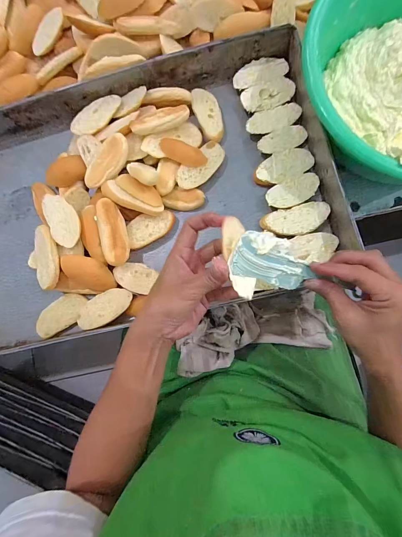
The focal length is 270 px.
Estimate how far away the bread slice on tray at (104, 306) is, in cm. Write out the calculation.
Edges: (77, 324), (131, 292)
Real size ≈ 9.2 cm
Size in pixels = √((131 - 77)² + (324 - 292)²) = 63 px
Depth = focal length × real size / size in pixels = 270 × 9.2 / 63 = 39.4 cm
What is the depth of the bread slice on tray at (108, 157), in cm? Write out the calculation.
Edges: (125, 137), (88, 188)
Real size ≈ 9.4 cm
Size in pixels = √((125 - 88)² + (188 - 137)²) = 63 px
Depth = focal length × real size / size in pixels = 270 × 9.4 / 63 = 40.3 cm
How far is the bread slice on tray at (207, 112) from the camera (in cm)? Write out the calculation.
Edges: (196, 88), (219, 142)
Real size ≈ 9.2 cm
Size in pixels = √((219 - 196)² + (142 - 88)²) = 59 px
Depth = focal length × real size / size in pixels = 270 × 9.2 / 59 = 42.1 cm
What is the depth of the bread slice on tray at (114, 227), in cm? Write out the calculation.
Edges: (106, 197), (119, 266)
Real size ≈ 10.2 cm
Size in pixels = √((119 - 106)² + (266 - 197)²) = 70 px
Depth = focal length × real size / size in pixels = 270 × 10.2 / 70 = 39.3 cm
